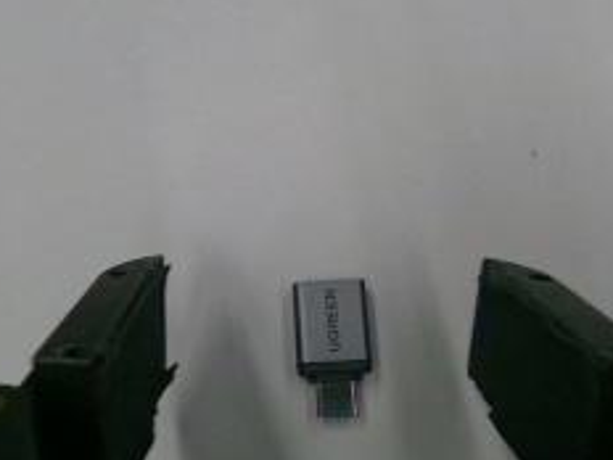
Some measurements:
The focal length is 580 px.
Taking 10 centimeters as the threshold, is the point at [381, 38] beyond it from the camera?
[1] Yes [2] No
[1] Yes
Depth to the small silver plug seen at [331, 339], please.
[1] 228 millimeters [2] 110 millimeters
[2] 110 millimeters
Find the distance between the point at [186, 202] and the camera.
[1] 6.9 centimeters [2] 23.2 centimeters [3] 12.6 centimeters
[3] 12.6 centimeters
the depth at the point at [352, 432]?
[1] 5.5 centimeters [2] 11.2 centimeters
[2] 11.2 centimeters
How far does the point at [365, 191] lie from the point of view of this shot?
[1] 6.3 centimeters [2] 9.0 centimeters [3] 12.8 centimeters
[3] 12.8 centimeters
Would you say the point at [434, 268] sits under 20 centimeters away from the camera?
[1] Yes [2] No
[1] Yes
